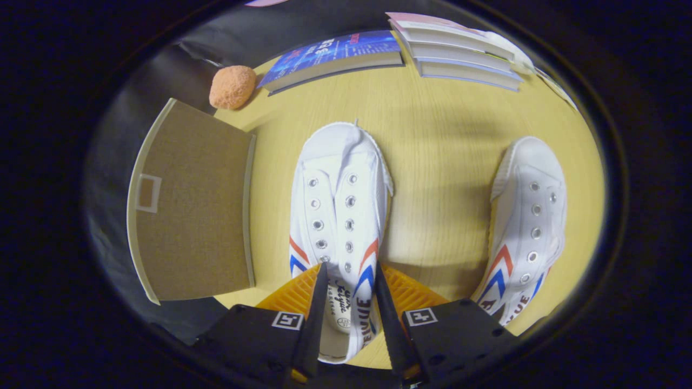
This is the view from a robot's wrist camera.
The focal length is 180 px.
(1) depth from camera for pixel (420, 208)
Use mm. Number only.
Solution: 159
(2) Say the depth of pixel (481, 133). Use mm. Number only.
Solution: 140
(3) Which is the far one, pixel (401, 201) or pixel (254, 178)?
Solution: pixel (254, 178)
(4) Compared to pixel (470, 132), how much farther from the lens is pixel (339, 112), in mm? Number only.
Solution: 61
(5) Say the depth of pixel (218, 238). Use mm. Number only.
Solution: 181
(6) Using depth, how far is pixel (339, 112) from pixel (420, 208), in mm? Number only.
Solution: 170
